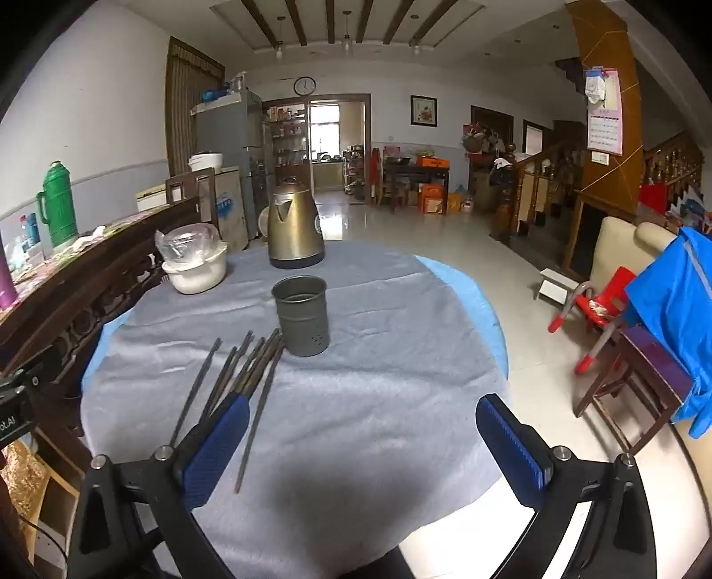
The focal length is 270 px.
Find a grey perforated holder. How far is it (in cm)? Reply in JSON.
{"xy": [305, 306], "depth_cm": 35.9}
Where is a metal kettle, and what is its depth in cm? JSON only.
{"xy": [295, 242], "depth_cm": 65.4}
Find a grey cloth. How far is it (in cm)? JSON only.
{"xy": [369, 447], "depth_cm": 27.8}
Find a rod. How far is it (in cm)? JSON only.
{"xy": [206, 364], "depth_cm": 38.2}
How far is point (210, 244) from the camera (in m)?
0.568
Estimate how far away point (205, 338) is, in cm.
44.0
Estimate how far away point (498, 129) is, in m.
3.768
